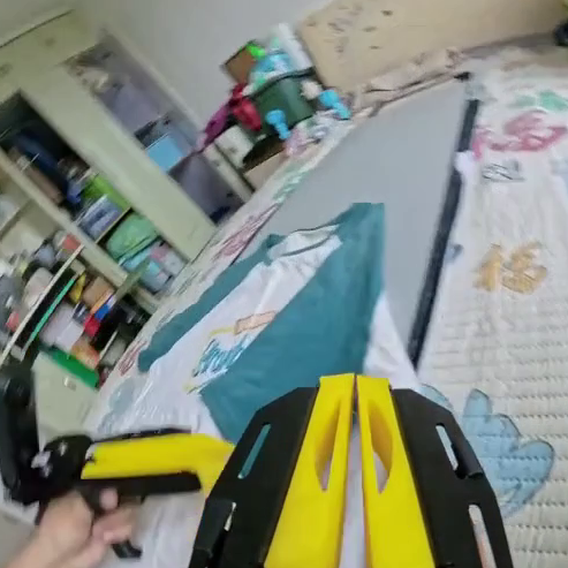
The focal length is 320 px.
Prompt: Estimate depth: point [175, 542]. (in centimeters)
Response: 26cm

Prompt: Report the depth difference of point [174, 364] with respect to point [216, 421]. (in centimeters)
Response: 21cm

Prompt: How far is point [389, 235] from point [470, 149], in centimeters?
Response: 27cm

